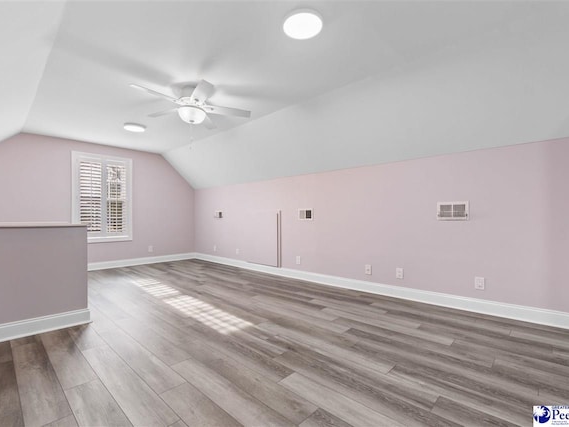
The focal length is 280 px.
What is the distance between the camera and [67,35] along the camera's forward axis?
2163 millimetres

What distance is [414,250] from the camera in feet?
11.9

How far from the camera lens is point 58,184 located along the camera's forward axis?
5088 mm

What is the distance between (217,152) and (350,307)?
3810 millimetres

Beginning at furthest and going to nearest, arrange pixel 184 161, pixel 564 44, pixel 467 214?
pixel 184 161
pixel 467 214
pixel 564 44

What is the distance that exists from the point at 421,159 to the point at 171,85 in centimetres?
314

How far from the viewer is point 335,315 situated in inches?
119

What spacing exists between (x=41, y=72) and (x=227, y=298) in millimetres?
3169

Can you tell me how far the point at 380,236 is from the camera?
3.93 metres

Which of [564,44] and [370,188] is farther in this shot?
[370,188]

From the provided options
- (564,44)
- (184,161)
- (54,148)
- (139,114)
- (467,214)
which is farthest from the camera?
(184,161)

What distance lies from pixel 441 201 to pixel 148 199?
5851 mm

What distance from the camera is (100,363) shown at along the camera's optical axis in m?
1.98

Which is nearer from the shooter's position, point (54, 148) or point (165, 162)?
point (54, 148)

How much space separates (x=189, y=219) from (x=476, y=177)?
610 cm

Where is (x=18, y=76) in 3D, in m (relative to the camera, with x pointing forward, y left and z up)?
(2.53, 2.51, 1.29)

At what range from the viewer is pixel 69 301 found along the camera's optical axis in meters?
2.72

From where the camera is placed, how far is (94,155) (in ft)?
18.2

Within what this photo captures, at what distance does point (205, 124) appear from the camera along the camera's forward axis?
348cm

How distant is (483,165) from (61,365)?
14.3 ft

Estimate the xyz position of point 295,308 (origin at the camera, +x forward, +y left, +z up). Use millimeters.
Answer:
(3256, -125, -1116)

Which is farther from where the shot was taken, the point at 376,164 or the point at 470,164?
the point at 376,164

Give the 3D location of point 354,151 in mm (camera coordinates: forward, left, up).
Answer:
(3951, -986, 881)
